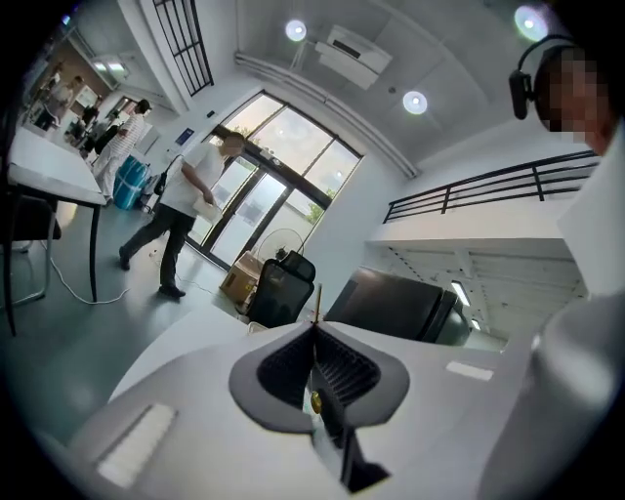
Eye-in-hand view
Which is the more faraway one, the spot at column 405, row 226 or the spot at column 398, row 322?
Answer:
the spot at column 405, row 226
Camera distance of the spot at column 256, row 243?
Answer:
303 cm
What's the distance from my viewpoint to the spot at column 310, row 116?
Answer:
321 cm
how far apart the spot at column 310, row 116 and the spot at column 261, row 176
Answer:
226 cm
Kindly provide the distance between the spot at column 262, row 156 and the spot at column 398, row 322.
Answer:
374 cm
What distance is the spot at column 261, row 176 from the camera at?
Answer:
302 cm
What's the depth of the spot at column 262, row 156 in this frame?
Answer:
295 cm
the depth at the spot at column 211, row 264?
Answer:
273 cm
